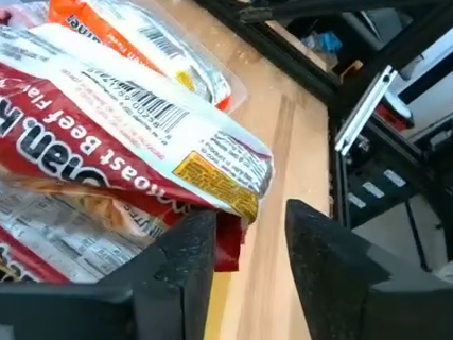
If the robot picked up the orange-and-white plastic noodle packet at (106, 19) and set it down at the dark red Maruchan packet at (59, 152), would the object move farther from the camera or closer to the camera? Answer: closer
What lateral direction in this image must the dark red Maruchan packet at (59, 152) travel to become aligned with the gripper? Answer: right
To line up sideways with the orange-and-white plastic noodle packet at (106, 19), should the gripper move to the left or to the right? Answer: left
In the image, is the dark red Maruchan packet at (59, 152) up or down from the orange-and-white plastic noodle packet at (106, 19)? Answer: down
